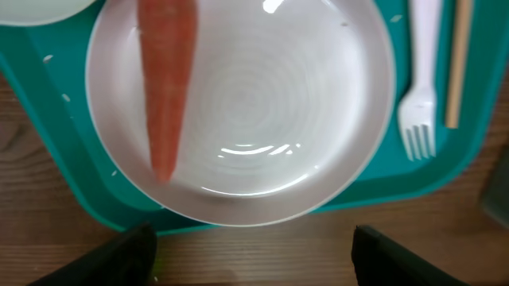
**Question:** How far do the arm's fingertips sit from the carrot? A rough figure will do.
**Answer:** ~13cm

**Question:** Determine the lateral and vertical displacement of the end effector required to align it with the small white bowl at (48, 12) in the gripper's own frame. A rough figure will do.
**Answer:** Left by 9cm, up by 7cm

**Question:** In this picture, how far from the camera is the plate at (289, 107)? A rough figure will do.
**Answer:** ~18cm

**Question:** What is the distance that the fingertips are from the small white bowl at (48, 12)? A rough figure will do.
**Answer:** ~13cm

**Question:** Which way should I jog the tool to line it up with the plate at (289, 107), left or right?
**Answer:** Right

